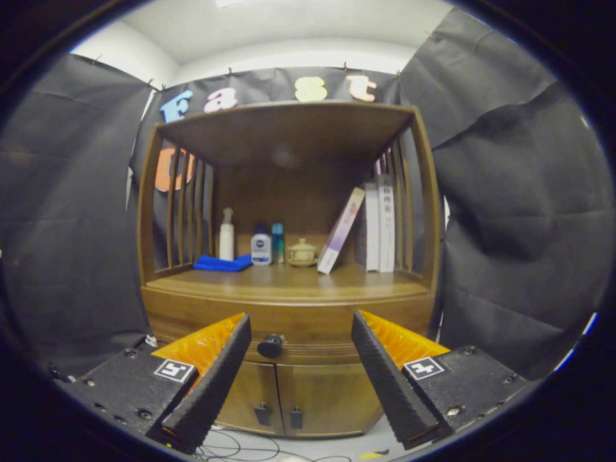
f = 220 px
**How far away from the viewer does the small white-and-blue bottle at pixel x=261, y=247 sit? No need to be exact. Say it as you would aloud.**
twenty-four inches

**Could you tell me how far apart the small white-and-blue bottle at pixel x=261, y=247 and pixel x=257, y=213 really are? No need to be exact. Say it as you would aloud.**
five inches

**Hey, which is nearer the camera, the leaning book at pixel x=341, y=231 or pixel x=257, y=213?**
the leaning book at pixel x=341, y=231

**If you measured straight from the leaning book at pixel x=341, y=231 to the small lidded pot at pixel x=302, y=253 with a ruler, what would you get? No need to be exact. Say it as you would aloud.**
six inches

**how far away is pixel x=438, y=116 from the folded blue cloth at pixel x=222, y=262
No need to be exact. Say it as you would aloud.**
forty-six inches

